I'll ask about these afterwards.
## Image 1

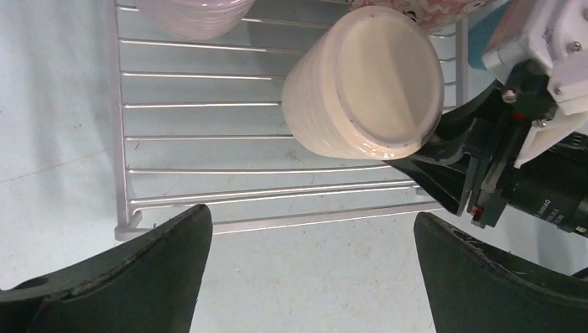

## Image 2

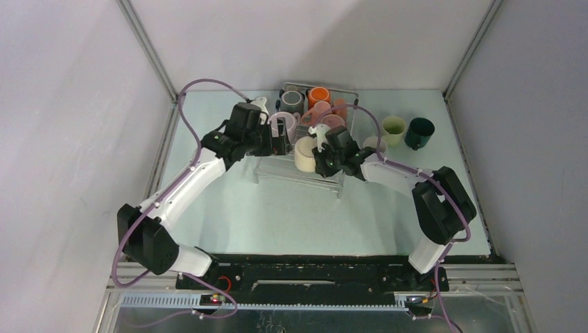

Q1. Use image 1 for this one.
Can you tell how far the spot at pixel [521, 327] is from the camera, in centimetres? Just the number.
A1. 6.9

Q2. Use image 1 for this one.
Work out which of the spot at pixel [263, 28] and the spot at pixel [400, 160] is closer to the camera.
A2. spot at pixel [400, 160]

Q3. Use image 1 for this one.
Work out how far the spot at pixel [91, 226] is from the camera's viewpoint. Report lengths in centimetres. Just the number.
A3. 30.8

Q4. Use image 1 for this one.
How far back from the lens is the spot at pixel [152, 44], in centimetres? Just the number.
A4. 31.4

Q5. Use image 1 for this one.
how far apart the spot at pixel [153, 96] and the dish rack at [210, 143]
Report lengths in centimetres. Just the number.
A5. 6.1

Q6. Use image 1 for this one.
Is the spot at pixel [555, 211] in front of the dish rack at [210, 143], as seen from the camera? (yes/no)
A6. Yes

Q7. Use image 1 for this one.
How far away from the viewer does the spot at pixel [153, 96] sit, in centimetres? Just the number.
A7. 31.9

